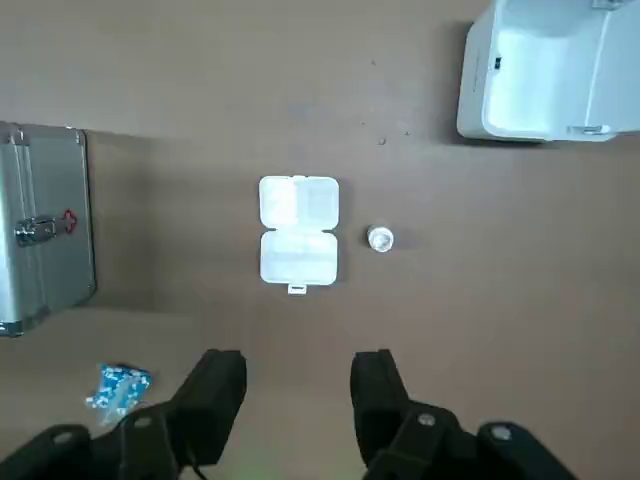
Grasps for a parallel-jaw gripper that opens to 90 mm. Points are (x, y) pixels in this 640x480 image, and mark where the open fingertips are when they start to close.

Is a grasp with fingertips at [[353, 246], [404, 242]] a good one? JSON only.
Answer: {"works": true}

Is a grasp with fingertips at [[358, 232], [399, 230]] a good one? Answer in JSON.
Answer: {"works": true}

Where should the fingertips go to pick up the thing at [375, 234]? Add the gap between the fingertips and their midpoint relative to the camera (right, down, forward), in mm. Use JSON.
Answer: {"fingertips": [[362, 243], [396, 228]], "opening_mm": 52, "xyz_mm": [80, -12, 550]}

